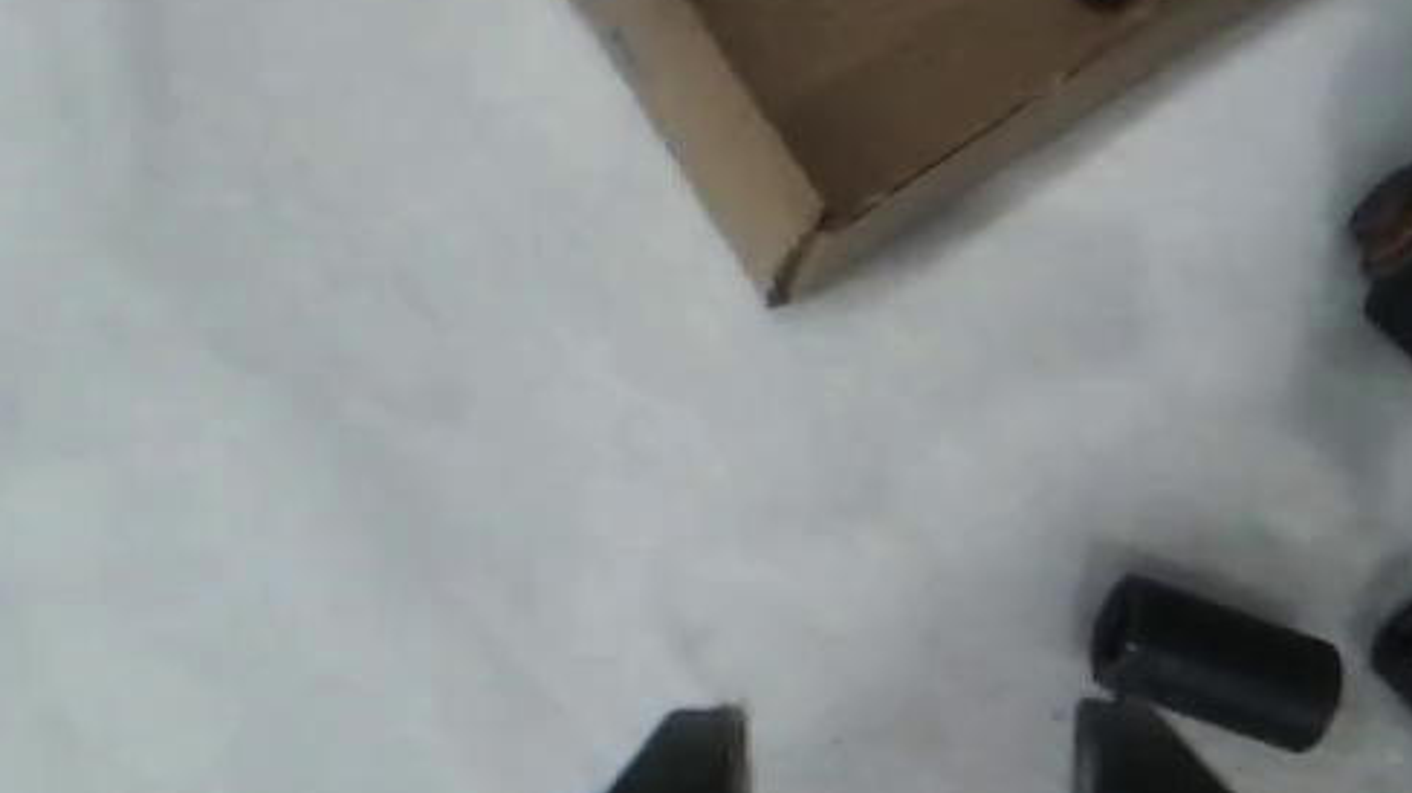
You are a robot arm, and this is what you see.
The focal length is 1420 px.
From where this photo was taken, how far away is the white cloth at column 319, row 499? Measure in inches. 8.1 in
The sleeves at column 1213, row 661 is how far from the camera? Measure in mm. 213 mm
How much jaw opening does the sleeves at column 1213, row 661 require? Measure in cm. 1.7 cm
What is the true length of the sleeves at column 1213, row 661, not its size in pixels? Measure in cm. 3.8 cm
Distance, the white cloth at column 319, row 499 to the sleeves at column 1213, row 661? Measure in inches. 5.2 in
